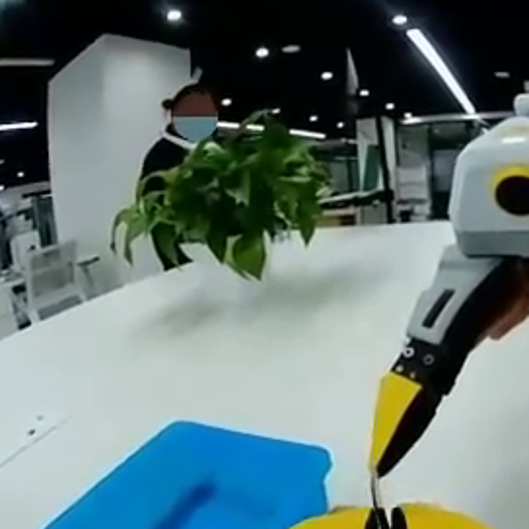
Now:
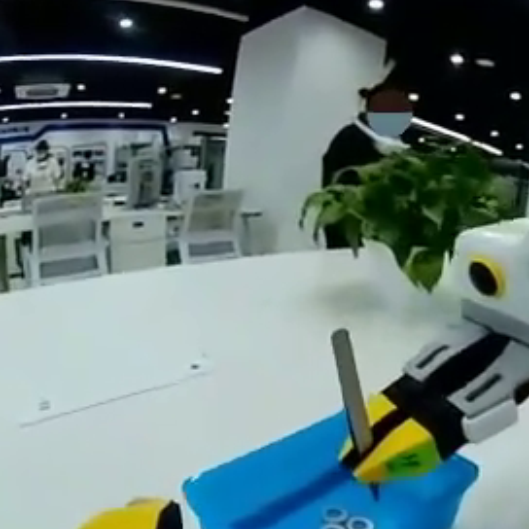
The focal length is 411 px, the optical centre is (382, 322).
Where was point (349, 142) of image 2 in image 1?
[160, 158]
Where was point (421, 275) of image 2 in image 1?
[244, 264]
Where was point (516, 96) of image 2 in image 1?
[327, 75]
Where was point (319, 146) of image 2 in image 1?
[135, 172]
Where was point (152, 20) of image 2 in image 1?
out of view
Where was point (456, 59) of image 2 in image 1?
[261, 52]
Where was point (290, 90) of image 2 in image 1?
[102, 124]
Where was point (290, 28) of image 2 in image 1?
[94, 60]
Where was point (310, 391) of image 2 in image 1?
[146, 421]
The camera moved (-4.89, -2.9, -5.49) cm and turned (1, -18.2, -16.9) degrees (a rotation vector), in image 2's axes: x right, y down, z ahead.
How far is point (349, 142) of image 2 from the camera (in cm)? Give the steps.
Match in image 1: (160, 158)
Lens distortion: too large to triangulate
Depth ≈ 158.0 cm
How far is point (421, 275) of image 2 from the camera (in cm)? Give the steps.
Match in image 1: (244, 264)
Lens distortion: too large to triangulate
Depth ≈ 70.9 cm
